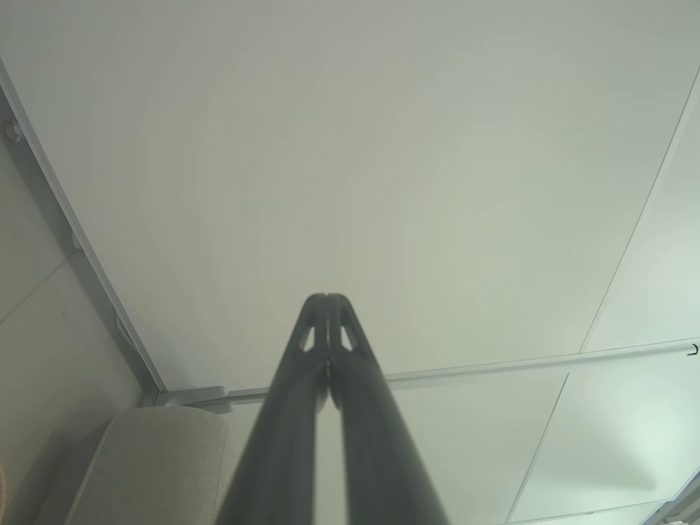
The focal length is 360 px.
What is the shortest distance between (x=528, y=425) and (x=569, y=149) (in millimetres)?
912

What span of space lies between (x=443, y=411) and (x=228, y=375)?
652 mm

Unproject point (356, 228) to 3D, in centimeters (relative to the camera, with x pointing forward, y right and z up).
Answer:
(74.4, 1.5, 7.0)

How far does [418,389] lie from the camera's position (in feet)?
3.335

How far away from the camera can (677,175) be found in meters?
0.749

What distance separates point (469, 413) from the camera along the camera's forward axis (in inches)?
43.31

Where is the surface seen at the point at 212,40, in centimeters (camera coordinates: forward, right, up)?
(54.0, -21.0, 34.1)

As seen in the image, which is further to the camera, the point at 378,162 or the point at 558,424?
the point at 558,424

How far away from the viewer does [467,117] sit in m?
0.652

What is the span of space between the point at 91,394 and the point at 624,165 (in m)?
1.254

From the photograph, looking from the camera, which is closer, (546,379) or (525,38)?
(525,38)

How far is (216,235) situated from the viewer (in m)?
0.709

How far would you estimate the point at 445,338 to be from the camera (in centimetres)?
93.8

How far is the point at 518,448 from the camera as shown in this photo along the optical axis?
124.2 cm

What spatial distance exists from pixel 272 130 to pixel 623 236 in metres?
0.799

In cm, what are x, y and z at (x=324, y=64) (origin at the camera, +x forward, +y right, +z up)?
(57.8, -4.1, 31.8)

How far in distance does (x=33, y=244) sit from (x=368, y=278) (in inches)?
27.02

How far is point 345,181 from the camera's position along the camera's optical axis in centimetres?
68.7

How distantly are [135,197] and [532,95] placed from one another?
744 mm

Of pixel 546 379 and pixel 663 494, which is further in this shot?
pixel 663 494

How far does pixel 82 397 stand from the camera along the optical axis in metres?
0.731

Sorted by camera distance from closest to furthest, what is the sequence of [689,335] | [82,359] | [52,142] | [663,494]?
1. [52,142]
2. [82,359]
3. [689,335]
4. [663,494]

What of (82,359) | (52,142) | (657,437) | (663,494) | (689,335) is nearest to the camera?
(52,142)
